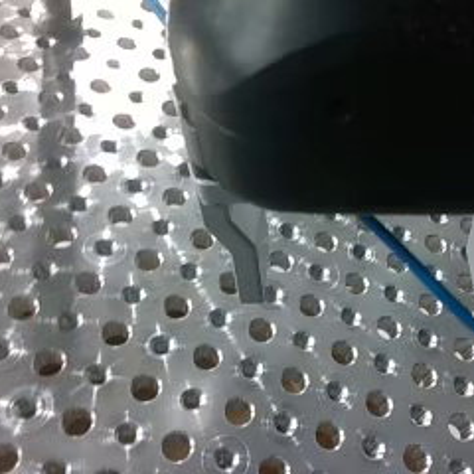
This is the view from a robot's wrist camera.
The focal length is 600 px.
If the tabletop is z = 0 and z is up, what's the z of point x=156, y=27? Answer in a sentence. Point x=156, y=27 is 0.0 cm above the tabletop.
